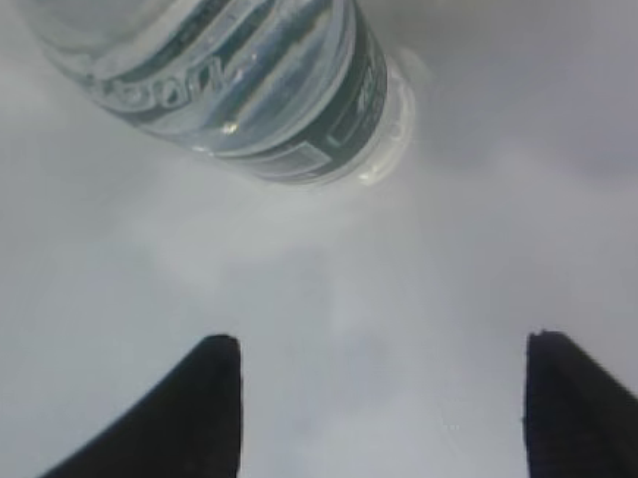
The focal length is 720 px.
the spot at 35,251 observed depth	27.5 cm
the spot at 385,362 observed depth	24.2 cm
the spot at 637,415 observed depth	8.9 cm
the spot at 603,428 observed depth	8.6 cm
